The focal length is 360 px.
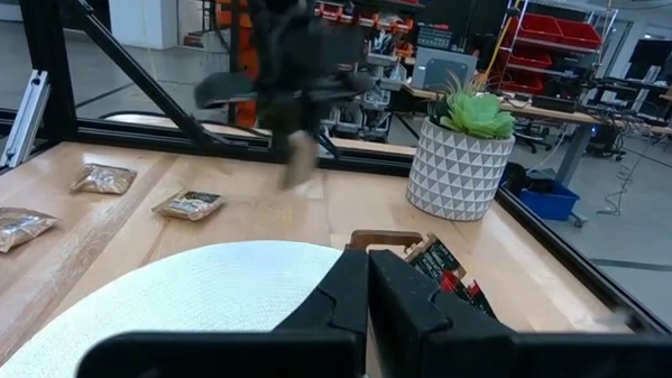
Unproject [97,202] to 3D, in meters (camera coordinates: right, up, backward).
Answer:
(-0.287, -0.016, -0.426)

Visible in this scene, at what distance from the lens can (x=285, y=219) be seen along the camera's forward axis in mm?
461

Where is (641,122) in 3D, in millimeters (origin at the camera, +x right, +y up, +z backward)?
(2249, 488, -2673)

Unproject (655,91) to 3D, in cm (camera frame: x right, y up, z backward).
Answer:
(340.6, 104.1, -387.1)

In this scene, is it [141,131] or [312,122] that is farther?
[141,131]

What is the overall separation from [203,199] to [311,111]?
0.20 metres

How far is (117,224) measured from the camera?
39.4cm

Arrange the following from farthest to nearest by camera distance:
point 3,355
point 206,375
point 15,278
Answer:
point 15,278 > point 3,355 > point 206,375

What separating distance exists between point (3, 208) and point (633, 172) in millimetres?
5028

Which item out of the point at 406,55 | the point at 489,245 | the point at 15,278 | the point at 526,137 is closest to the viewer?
the point at 15,278

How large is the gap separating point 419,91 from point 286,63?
189.6 cm

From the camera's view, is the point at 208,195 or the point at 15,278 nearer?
the point at 15,278

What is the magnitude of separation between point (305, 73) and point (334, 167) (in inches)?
12.03

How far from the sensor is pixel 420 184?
542 millimetres

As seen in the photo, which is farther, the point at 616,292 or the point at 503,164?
the point at 503,164

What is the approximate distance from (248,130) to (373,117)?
1.57 meters

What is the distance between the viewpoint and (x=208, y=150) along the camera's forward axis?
1.966ft

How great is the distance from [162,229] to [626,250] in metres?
2.86

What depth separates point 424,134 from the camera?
531 millimetres

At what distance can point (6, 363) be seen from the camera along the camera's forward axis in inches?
9.18

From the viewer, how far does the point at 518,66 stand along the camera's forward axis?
3.48 metres

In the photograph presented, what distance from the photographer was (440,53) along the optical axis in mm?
2124

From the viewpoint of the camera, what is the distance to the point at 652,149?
506.6 centimetres
